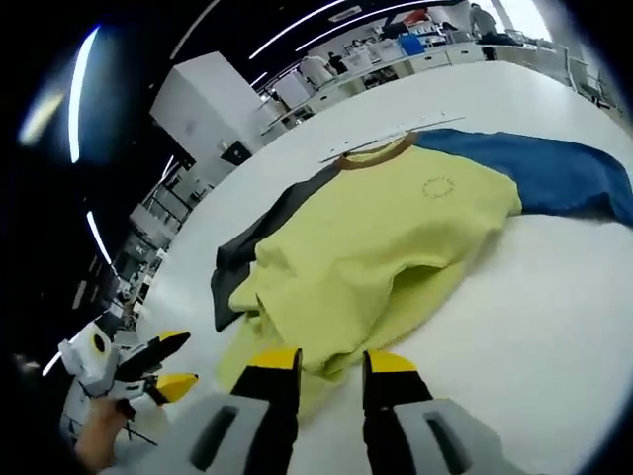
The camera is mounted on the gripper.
<question>How far away does the spot at [311, 348] sit from the point where this was shot?
(a) 355mm
(b) 221mm
(c) 137mm</question>
<answer>(c) 137mm</answer>
<question>How distant is the spot at [311, 348] from the spot at [325, 241]?
(a) 214mm
(b) 367mm
(c) 73mm
(d) 125mm</question>
<answer>(d) 125mm</answer>
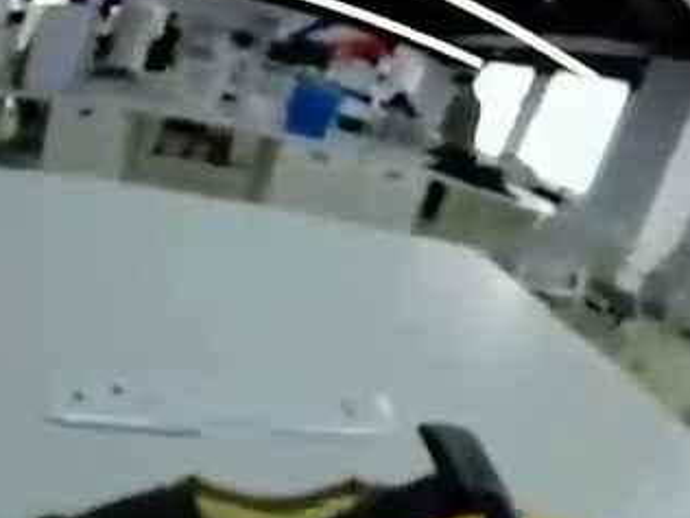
<question>How far away does the spot at [538, 143] sit from the point where this was shot?
(a) 5262mm
(b) 11262mm</question>
<answer>(a) 5262mm</answer>
<question>How distant is the spot at [533, 350] from the spot at [444, 7]?
(a) 25174mm
(b) 5908mm
(c) 12195mm
(d) 2862mm</question>
<answer>(b) 5908mm</answer>
